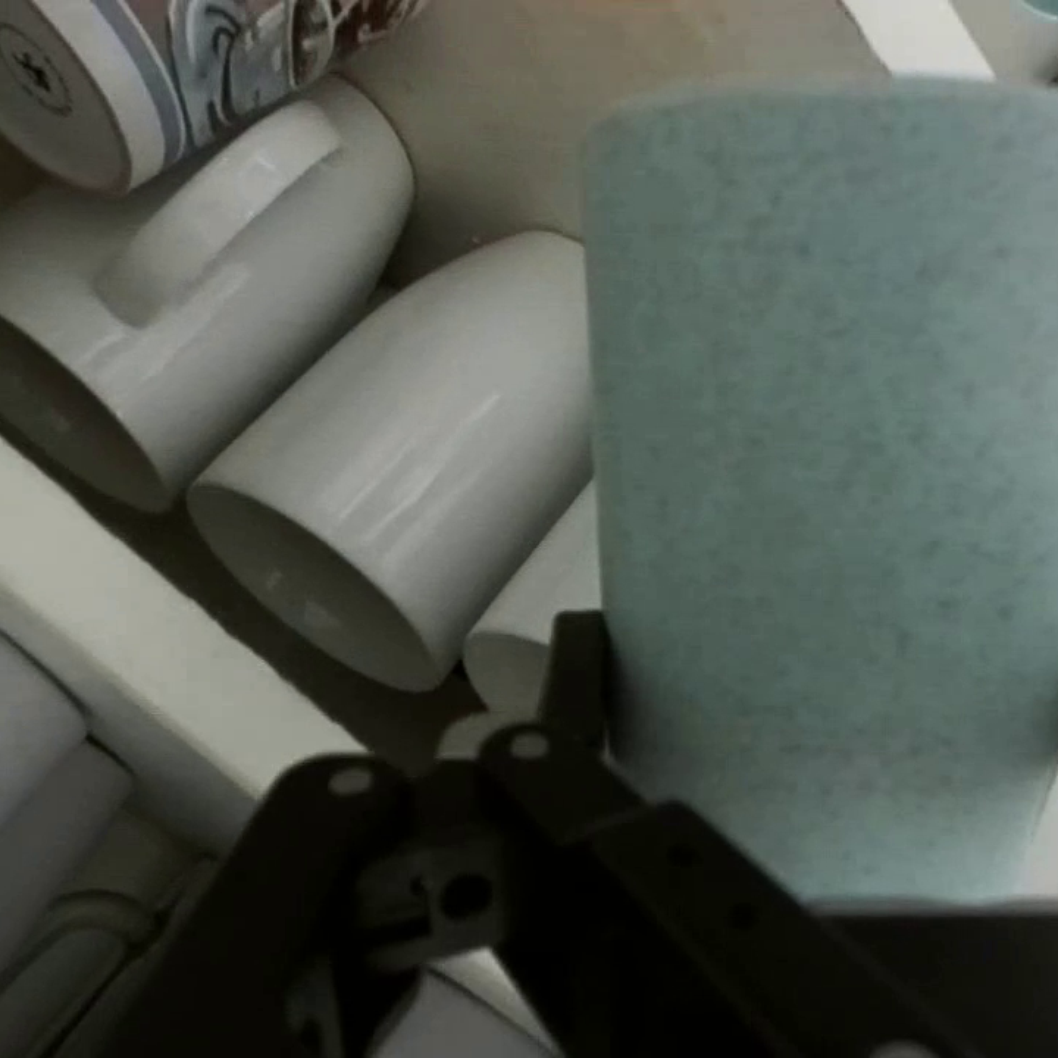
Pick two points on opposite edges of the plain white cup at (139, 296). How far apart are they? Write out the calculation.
True size ≈ 15.8 cm
Opposite edges: (12, 423), (350, 88)
Size in pixels = √((350 − 12)² + (423 − 88)²) = 476 px
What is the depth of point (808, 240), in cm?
11.0
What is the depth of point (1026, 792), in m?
0.145
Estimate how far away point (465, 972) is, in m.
0.257
